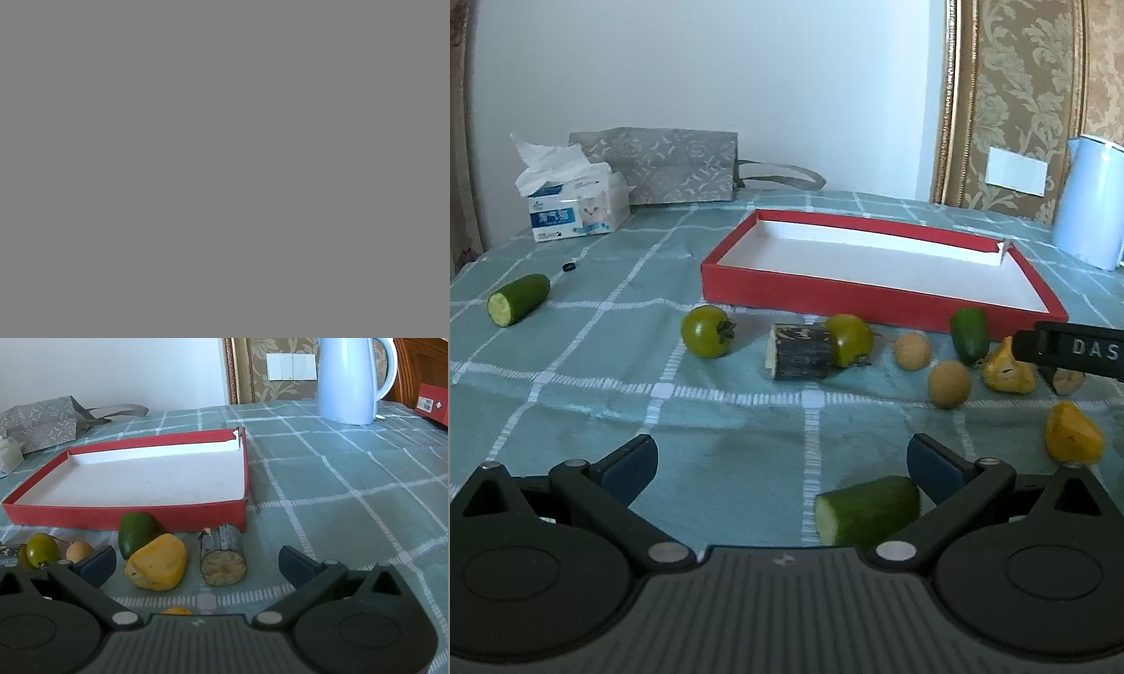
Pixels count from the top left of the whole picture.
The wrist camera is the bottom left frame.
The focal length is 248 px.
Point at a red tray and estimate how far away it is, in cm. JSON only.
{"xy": [100, 518], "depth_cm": 22.9}
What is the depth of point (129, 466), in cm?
37.3
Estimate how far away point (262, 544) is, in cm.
20.4
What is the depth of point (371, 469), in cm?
28.4
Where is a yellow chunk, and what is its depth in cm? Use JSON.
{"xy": [157, 566], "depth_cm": 17.0}
